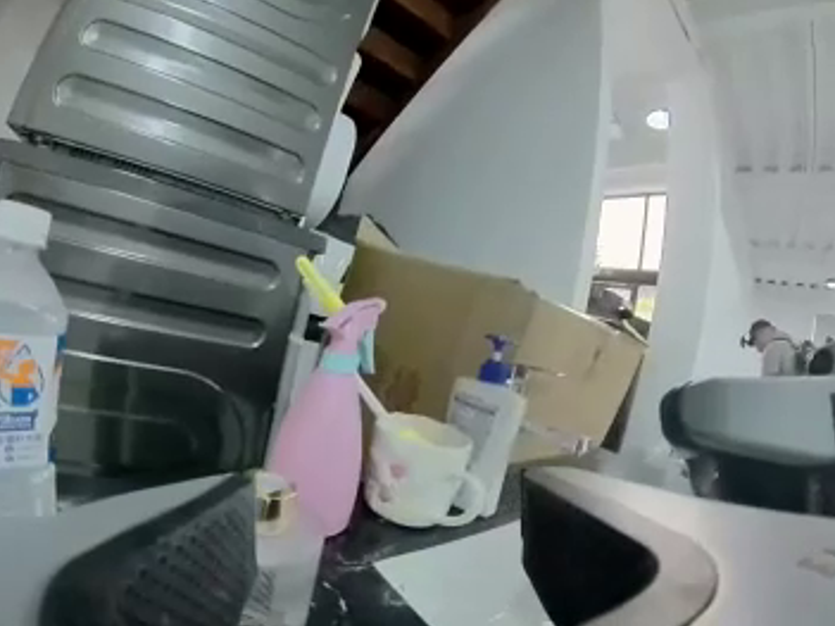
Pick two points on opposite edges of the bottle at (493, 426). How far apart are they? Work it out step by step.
Real size ≈ 6.9 cm
Endpoints: (457, 426), (519, 426)
Apparent size = 519 - 457 = 62 px
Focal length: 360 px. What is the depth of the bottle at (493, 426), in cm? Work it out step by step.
Depth = focal length · real size / apparent size = 360 · 6.9 / 62 = 40.1 cm
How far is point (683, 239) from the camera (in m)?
1.46
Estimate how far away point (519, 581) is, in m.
0.27
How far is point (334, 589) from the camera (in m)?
0.22
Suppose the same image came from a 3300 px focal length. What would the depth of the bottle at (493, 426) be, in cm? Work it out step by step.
Depth = focal length · real size / apparent size = 3300 · 6.9 / 62 = 367.3 cm
